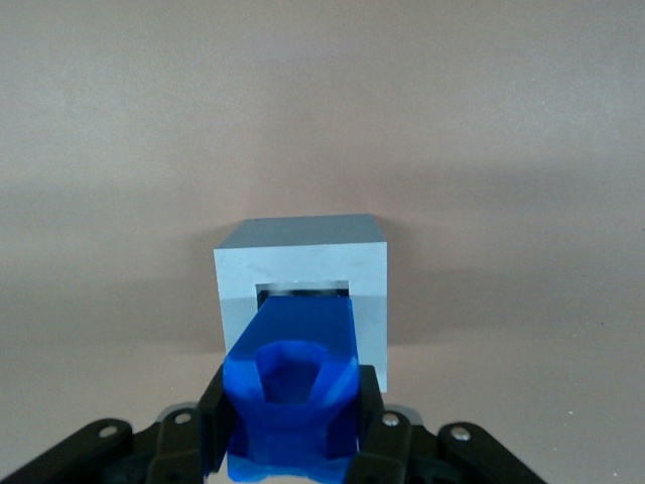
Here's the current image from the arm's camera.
Query: How far off is the point at column 609, row 188 from whoever took this picture in centimeters? No need to be exact.
Result: 27 cm.
Query: Would you say the point at column 598, row 461 is behind the point at column 259, row 410, depth-wise, from the camera's view? Write 1 for yes and 0 for no.
Result: 1
Query: Need depth of the point at column 483, row 293 from the camera. Use centimeters. No need to be exact.
Result: 29 cm.
Query: Estimate the distance between the camera and the point at column 280, row 55. Use centimeters. No need to be exact.
Result: 25 cm.
